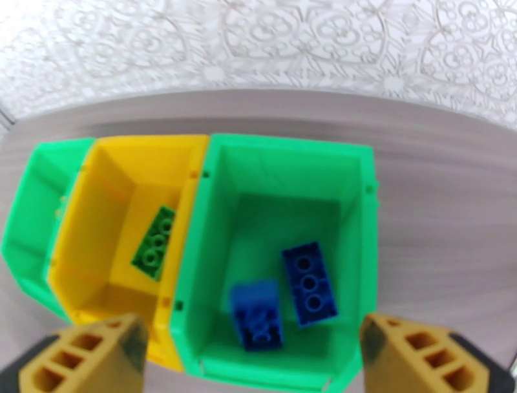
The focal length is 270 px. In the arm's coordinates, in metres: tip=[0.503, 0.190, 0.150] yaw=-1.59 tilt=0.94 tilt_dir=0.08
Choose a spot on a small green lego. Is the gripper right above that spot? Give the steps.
Small green lego: pixel (148, 260)
Where the gripper would land: (279, 327)
Gap right in the picture: about -0.114 m
Gap up in the picture: about 0.054 m
Picture right, in the arm's axes = (cos(yaw), sin(yaw)) = (cos(-1.59), sin(-1.59)) = (-0.019, -1.000)
Picture up, in the arm's axes = (-sin(yaw), cos(yaw)) = (1.000, -0.019)
Move = gap right * picture right + gap up * picture up = -0.114 * (-0.019, -1.000) + 0.054 * (1.000, -0.019) = (0.056, 0.113) m
Goal = tip + move = (0.503, 0.190) + (0.056, 0.113) = (0.559, 0.303) m
Distance to move = sqrt(0.056^2 + 0.113^2) = 0.126 m
Lined up (within 0.02 m)? 0.126 >= 0.02, so no
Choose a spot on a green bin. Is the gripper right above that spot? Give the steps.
Green bin: pixel (271, 195)
Where the gripper would land: (279, 327)
Gap right in the picture: about -0.005 m
Gap up in the picture: about 0.119 m
Picture right, in the arm's axes = (cos(yaw), sin(yaw)) = (cos(-1.59), sin(-1.59)) = (-0.019, -1.000)
Picture up, in the arm's axes = (-sin(yaw), cos(yaw)) = (1.000, -0.019)
Move = gap right * picture right + gap up * picture up = -0.005 * (-0.019, -1.000) + 0.119 * (1.000, -0.019) = (0.119, 0.003) m
Goal = tip + move = (0.503, 0.190) + (0.119, 0.003) = (0.622, 0.193) m
Distance to move = sqrt(0.119^2 + 0.003^2) = 0.119 m
Lined up (within 0.02 m)? 0.119 >= 0.02, so no
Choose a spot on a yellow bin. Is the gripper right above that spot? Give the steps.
Yellow bin: pixel (130, 176)
Where the gripper would land: (279, 327)
Gap right in the picture: about -0.151 m
Gap up in the picture: about 0.142 m
Picture right, in the arm's axes = (cos(yaw), sin(yaw)) = (cos(-1.59), sin(-1.59)) = (-0.019, -1.000)
Picture up, in the arm's axes = (-sin(yaw), cos(yaw)) = (1.000, -0.019)
Move = gap right * picture right + gap up * picture up = -0.151 * (-0.019, -1.000) + 0.142 * (1.000, -0.019) = (0.145, 0.148) m
Goal = tip + move = (0.503, 0.190) + (0.145, 0.148) = (0.648, 0.338) m
Distance to move = sqrt(0.145^2 + 0.148^2) = 0.207 m
Lined up (within 0.02 m)? 0.207 >= 0.02, so no
